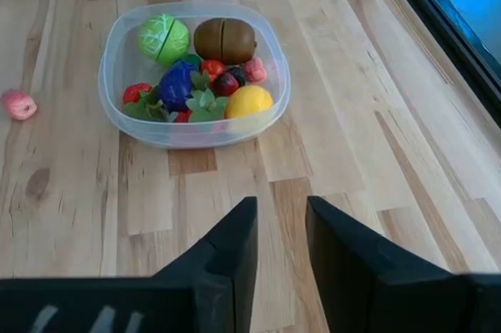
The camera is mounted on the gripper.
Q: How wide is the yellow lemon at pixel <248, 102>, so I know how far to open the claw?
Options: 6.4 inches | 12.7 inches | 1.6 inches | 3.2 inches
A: 1.6 inches
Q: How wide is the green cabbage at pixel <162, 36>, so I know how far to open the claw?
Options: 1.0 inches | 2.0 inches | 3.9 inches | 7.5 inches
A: 2.0 inches
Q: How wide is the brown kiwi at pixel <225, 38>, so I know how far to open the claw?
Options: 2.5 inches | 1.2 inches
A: 2.5 inches
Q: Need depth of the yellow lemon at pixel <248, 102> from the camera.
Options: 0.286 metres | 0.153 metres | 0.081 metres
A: 0.286 metres
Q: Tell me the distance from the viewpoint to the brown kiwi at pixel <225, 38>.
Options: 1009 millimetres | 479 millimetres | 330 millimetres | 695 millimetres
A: 330 millimetres
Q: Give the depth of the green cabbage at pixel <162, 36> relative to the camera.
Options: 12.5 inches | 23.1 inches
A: 12.5 inches
